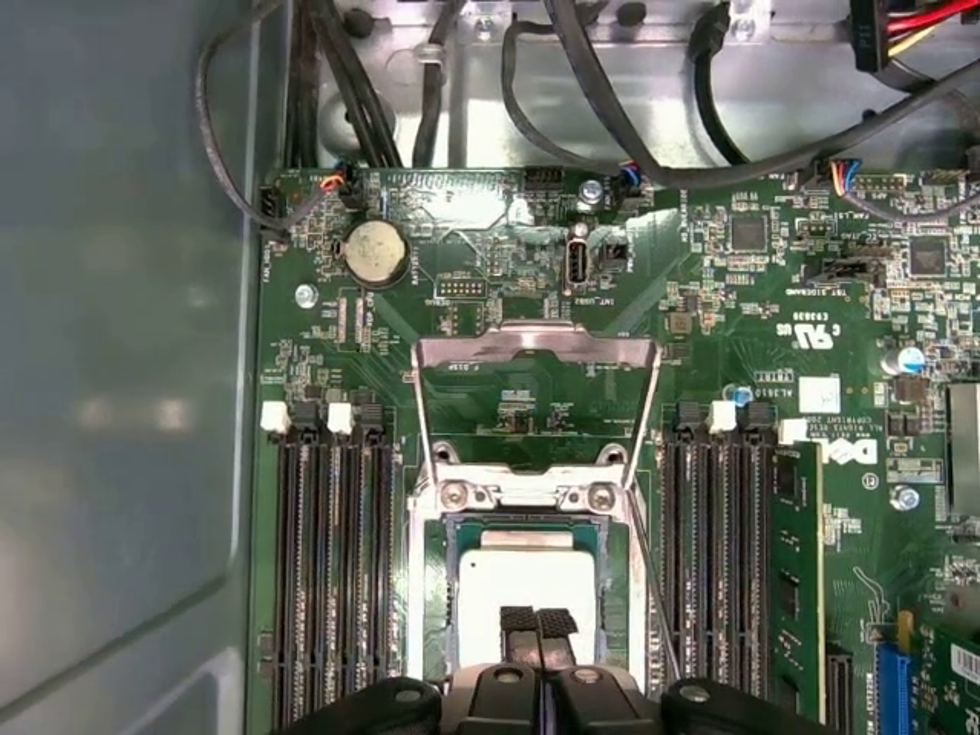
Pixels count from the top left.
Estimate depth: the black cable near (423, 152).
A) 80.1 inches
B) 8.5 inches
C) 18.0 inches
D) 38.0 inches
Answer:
B
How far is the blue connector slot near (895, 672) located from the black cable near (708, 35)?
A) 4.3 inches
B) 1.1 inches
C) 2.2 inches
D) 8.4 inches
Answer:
D
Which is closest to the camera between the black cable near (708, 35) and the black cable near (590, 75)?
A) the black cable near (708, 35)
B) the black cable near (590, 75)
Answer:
B
